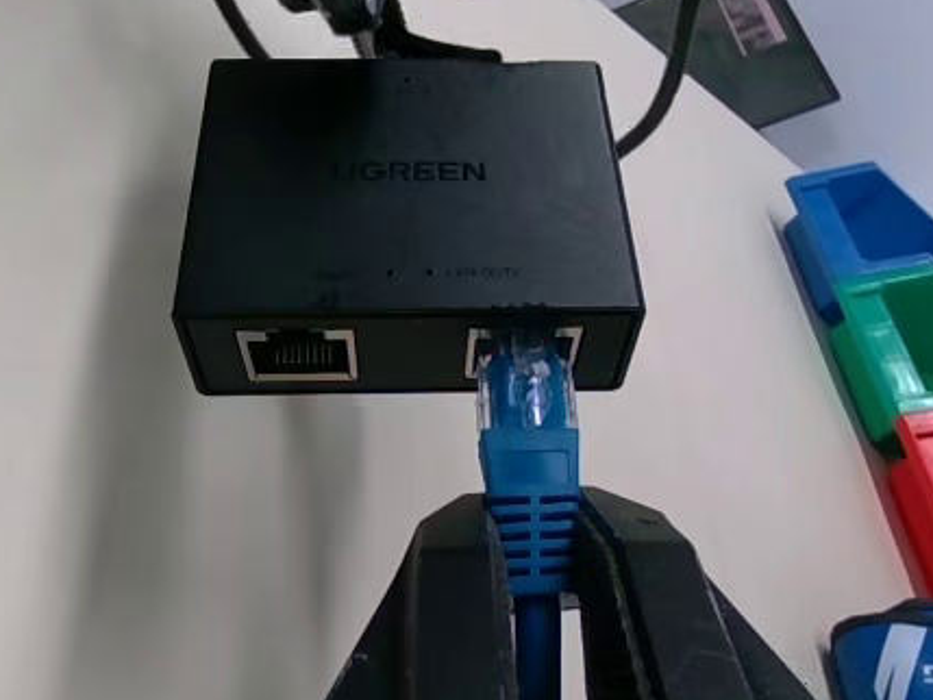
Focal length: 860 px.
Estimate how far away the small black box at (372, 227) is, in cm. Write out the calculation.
True span ~ 6.6 cm
Edge pixels: (188, 227), (627, 227)
Span in pixels = 627 - 188 = 439 px
Distance from the camera = focal length * true span / span in pixels = 860 * 6.6 / 439 = 12.9 cm
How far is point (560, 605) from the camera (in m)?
0.097
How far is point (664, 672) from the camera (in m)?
0.065
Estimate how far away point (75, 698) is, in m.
0.156
